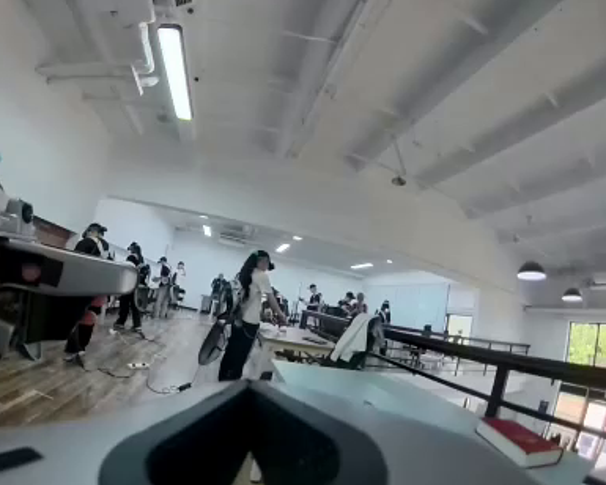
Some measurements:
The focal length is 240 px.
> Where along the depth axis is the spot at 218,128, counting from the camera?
approx. 3503 millimeters
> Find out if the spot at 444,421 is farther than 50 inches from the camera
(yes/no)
no
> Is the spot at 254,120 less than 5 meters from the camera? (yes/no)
yes
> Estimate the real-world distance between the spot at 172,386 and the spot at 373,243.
approx. 3900 millimeters
